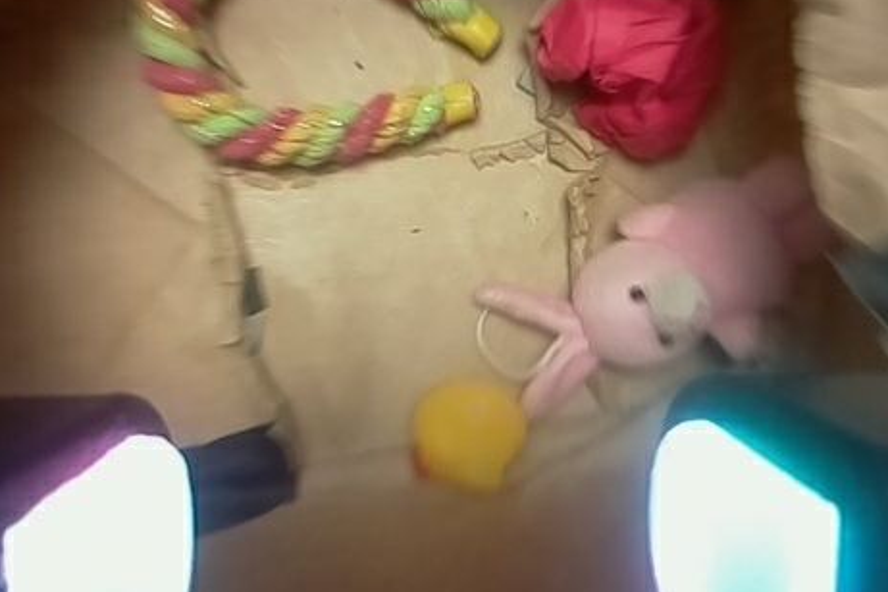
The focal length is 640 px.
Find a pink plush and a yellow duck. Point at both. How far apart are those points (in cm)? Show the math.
Pink plush: at (702, 261), depth: about 17.0 cm
Yellow duck: at (470, 425), depth: about 17.9 cm
Offset across the image: about 7.8 cm
Depth offset = 17.9 - 17.0 = 0.9 cm
Total distance = sqrt(offset across the image^2 + depth offset^2) = sqrt(7.8^2 + 0.9^2) = 7.9 cm
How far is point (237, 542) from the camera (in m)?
0.195
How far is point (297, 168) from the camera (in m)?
0.205
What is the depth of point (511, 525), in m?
0.192
